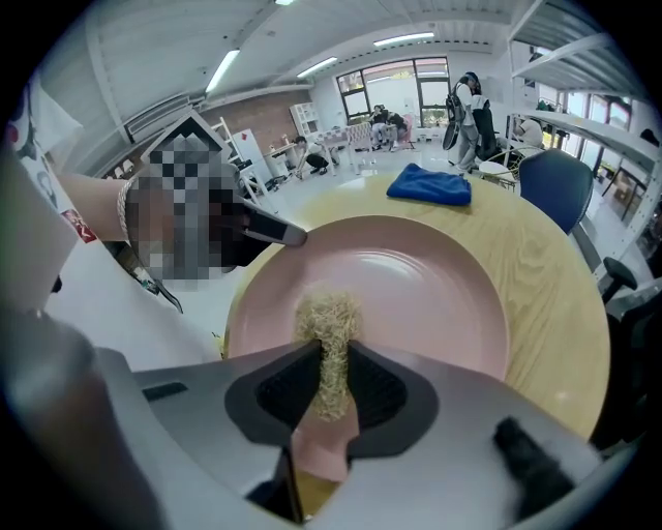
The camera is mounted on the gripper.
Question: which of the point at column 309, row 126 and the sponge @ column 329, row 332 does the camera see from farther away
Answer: That's the point at column 309, row 126.

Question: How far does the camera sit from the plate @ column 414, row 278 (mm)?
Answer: The camera is 157 millimetres from the plate @ column 414, row 278.

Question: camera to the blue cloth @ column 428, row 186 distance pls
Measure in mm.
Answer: Looks like 247 millimetres.

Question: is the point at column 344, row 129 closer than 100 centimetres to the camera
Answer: nope

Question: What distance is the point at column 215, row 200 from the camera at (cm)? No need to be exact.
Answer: The point at column 215, row 200 sits about 11 centimetres away.

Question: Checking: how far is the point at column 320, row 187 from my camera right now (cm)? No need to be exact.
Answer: Around 249 centimetres.

